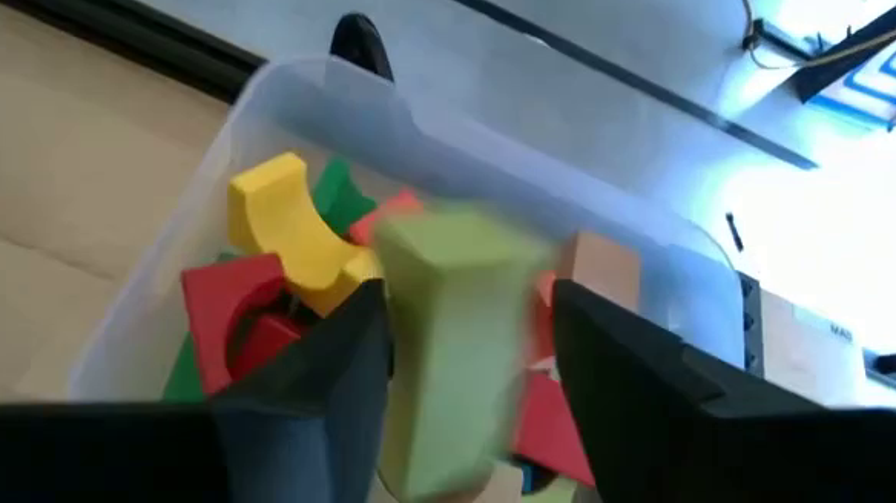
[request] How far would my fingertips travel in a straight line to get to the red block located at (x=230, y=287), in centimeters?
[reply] Around 8.2 centimetres to the red block located at (x=230, y=287).
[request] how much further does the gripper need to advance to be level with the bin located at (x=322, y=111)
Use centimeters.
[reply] 10.5 centimetres or so.
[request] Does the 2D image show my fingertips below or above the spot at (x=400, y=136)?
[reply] In the 2D image, the fingertips are below the spot at (x=400, y=136).
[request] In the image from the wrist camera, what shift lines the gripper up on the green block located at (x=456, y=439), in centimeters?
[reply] Slide 0.3 centimetres left and 2.7 centimetres down.
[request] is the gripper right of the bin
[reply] yes
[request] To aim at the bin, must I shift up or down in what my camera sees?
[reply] The gripper should go up.
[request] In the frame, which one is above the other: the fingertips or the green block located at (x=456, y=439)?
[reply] In the frame, the fingertips are above the green block located at (x=456, y=439).
